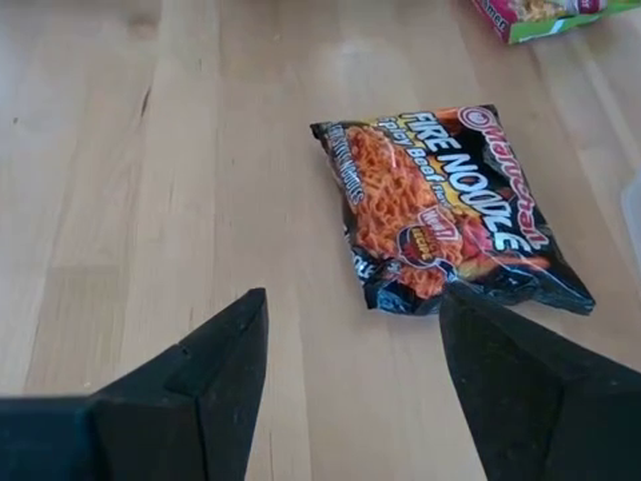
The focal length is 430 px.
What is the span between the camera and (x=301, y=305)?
0.756ft

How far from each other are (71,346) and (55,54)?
0.228 metres

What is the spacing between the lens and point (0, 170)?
26.5cm

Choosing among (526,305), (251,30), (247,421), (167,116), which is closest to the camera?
(247,421)

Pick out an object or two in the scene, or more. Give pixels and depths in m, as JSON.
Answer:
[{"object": "dark fire noodle packet", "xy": [449, 206], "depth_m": 0.220}]

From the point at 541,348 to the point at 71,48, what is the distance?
36.9 cm

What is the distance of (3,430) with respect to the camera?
3.5cm

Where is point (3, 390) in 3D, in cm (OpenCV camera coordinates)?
(-15.4, 7.3, 20.4)

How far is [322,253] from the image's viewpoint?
0.245 meters

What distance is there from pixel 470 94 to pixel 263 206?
0.169 m

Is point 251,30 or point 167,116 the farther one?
point 251,30

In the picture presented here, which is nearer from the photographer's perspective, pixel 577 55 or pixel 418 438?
pixel 418 438

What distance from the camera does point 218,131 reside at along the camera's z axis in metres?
0.284

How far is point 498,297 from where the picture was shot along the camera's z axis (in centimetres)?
22.2

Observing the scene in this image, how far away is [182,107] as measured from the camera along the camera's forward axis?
293 millimetres

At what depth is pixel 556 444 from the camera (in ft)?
0.211

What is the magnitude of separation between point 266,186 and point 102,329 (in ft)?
0.397

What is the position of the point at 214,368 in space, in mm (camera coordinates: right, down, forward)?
(-16, 20, 66)
